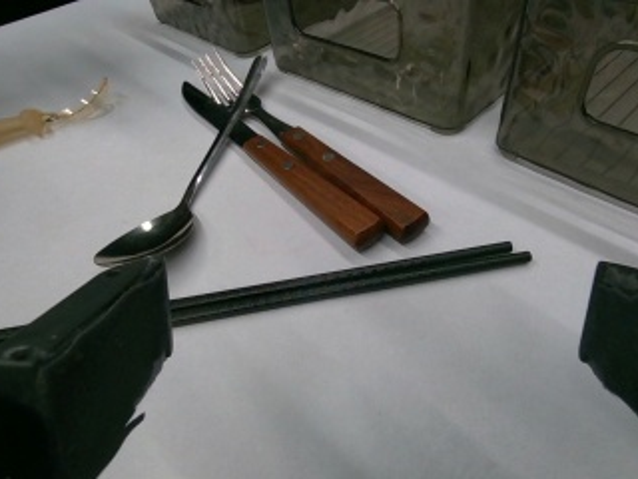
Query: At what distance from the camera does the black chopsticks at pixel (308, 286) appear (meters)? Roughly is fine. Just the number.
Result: 0.17
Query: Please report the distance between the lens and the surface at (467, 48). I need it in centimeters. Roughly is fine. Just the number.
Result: 20
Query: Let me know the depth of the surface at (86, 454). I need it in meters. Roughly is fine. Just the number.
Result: 0.06
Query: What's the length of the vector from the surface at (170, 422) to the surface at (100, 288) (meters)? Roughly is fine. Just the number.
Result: 0.09
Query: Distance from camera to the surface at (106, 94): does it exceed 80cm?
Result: no
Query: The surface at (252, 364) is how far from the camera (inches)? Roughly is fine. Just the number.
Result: 6
